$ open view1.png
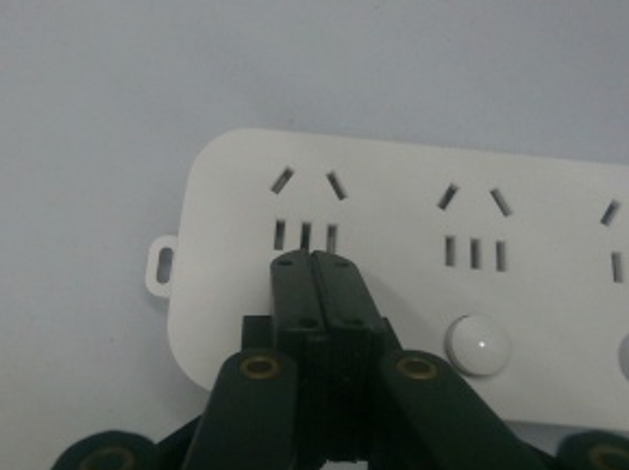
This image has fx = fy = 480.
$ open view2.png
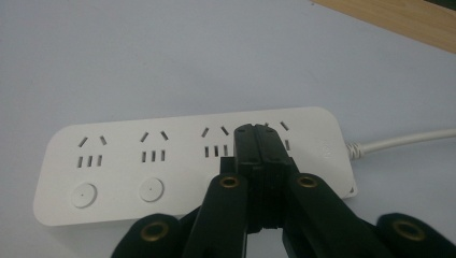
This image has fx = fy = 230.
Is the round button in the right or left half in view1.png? right
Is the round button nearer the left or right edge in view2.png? left
